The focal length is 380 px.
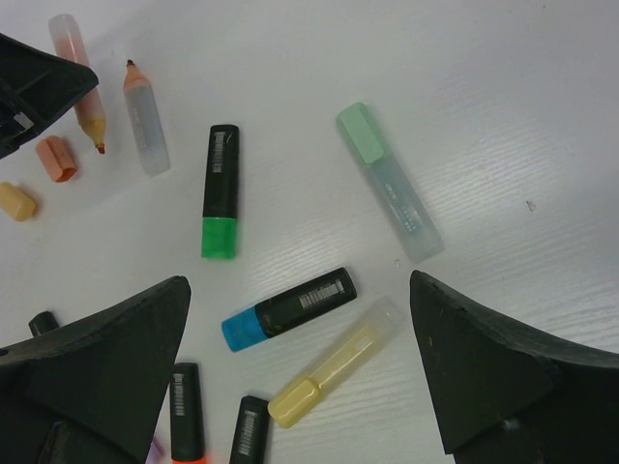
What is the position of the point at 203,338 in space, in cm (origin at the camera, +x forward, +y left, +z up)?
(31.1, 8.8, -8.5)

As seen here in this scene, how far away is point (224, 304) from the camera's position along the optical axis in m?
0.305

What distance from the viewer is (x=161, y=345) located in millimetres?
121

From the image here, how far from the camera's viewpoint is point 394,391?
0.871 feet

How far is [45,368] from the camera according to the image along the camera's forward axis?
69 mm

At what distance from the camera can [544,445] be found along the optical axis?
0.067 m

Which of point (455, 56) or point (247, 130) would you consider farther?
point (247, 130)

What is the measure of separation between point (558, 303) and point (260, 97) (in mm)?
254

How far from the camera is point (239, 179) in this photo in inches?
11.94

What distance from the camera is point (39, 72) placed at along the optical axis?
24.9cm

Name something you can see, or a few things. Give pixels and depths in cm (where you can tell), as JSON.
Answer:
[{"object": "orange cap", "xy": [57, 158], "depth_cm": 34.3}, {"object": "uncapped clear pen", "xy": [146, 116]}, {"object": "blue-capped pen", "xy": [291, 307], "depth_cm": 27.4}, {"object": "yellow pen", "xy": [334, 362], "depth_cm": 26.7}, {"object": "green-capped pen", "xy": [221, 189], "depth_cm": 29.3}, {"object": "mint pen", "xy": [389, 180], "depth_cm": 25.7}]

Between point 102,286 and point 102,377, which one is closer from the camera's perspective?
point 102,377

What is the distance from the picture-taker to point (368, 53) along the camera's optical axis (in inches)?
10.83

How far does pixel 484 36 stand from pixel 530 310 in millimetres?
183

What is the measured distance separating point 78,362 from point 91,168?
322mm

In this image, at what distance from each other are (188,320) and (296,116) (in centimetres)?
18.6

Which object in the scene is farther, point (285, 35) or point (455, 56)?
point (285, 35)

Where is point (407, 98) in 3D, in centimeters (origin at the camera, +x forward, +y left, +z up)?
(26.7, -6.8, 9.6)
